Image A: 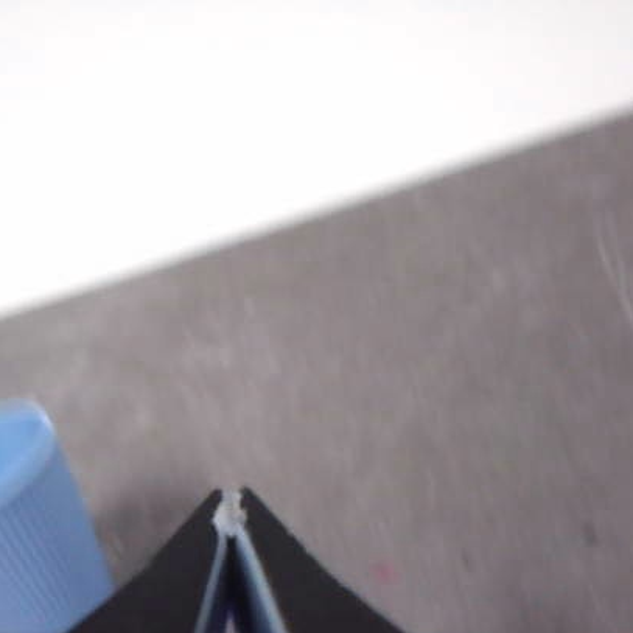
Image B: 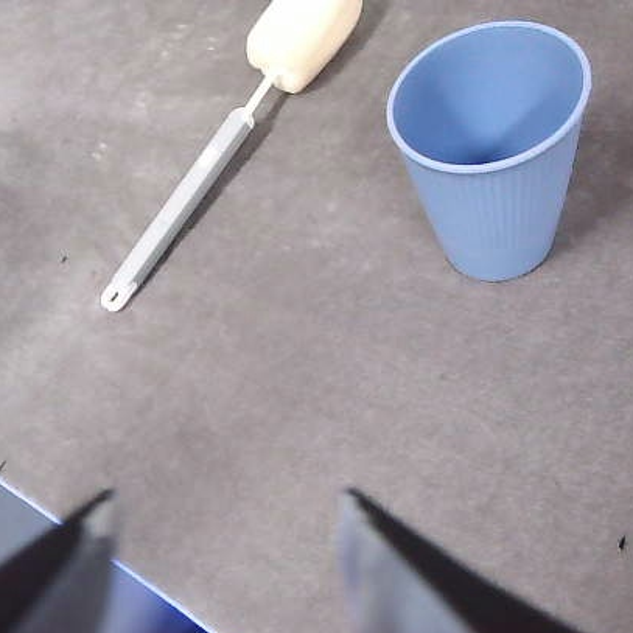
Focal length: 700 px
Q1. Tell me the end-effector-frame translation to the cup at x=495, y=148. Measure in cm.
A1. 13.9 to the right, 4.8 up, 27.1 forward

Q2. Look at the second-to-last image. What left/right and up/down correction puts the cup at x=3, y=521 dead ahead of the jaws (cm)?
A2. 9.3 to the left, 9.0 down

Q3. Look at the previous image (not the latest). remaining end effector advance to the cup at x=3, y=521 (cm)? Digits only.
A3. 13.2

